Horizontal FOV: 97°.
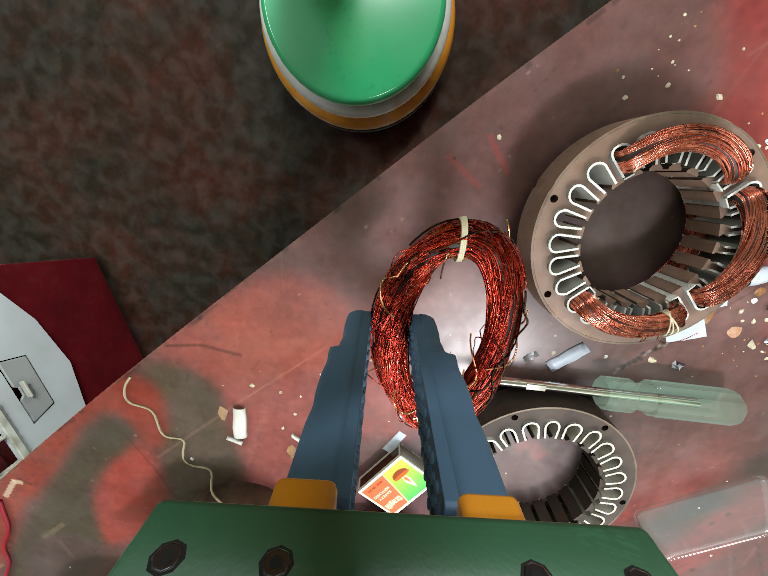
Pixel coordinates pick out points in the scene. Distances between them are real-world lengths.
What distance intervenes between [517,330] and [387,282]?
0.066 meters

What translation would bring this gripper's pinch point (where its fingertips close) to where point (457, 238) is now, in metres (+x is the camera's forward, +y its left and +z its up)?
(-0.025, -0.028, 0.040)

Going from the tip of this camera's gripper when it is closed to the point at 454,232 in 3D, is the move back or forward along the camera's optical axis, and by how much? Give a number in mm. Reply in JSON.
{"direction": "back", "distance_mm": 25}

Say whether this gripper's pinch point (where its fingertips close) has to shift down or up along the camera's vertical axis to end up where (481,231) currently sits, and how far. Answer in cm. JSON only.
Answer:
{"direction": "up", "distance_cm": 4.3}

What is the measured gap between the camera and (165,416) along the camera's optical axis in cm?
27.0

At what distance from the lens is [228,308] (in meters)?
0.239

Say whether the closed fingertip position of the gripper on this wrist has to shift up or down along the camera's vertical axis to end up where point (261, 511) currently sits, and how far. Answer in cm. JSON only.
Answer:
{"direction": "down", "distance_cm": 1.6}

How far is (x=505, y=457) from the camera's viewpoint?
278mm

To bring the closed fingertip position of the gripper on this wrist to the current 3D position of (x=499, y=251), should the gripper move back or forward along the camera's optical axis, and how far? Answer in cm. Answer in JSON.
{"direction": "back", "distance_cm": 2.3}

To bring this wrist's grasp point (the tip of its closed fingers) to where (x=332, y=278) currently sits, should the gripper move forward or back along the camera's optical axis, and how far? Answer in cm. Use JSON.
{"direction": "forward", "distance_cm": 6.4}

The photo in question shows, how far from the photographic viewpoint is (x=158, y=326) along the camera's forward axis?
1.078m

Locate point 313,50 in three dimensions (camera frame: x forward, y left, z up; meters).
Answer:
(0.659, 0.137, 0.462)

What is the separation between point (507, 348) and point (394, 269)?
6.7cm

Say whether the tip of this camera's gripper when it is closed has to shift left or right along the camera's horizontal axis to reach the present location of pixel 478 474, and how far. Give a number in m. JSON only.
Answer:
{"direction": "right", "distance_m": 0.018}

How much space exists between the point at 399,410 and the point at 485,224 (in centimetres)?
9.9

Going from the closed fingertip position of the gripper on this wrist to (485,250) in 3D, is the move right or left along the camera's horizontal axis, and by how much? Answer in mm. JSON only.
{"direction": "right", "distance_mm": 40}

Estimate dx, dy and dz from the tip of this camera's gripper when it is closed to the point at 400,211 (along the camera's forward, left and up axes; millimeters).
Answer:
(49, -7, 68)

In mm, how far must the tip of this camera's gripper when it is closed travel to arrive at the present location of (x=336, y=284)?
78

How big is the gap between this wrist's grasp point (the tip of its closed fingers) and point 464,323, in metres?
0.091

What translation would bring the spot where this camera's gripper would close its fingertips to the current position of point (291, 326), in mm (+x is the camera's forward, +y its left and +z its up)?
(76, 69, -8)
